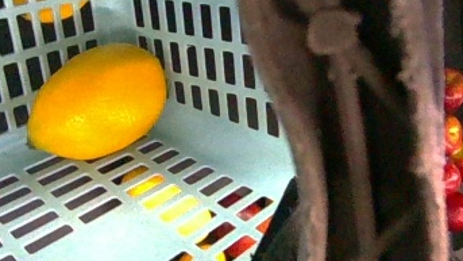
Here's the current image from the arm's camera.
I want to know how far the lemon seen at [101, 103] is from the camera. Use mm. around 302mm
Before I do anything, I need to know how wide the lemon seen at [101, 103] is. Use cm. around 5.9cm
